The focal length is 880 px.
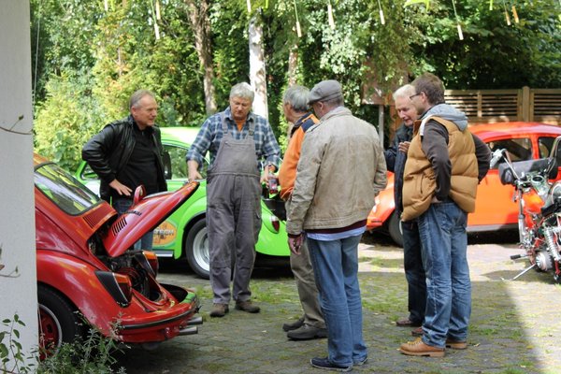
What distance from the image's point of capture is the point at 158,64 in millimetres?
20797

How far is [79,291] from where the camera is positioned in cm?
560

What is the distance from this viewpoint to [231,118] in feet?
26.7

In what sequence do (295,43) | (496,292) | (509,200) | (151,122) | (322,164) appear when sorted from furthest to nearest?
(295,43) → (509,200) → (496,292) → (151,122) → (322,164)

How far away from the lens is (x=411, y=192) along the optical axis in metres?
6.46

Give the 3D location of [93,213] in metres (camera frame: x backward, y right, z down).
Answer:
(-6.32, -1.34, 0.19)

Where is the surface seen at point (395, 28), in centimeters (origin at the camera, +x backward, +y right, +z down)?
(-1650, 216, -298)

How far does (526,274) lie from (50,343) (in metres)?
6.71

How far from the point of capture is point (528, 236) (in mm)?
10195

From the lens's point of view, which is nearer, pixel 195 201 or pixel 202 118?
pixel 195 201

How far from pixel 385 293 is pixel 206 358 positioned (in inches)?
132

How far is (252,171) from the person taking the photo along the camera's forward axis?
26.6ft

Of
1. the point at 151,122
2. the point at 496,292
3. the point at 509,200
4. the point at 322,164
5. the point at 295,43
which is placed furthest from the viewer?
the point at 295,43

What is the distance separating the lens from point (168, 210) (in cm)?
605

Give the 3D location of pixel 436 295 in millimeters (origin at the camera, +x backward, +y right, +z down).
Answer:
(-6535, 1160, 812)

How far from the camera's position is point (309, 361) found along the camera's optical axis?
648cm

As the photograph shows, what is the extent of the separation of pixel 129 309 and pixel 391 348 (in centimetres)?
224

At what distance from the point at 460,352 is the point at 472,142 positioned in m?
1.62

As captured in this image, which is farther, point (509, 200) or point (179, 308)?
point (509, 200)

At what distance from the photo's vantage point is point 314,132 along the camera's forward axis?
20.1 ft

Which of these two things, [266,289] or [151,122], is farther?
[266,289]

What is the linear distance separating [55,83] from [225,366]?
655 inches

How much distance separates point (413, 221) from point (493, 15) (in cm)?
1272
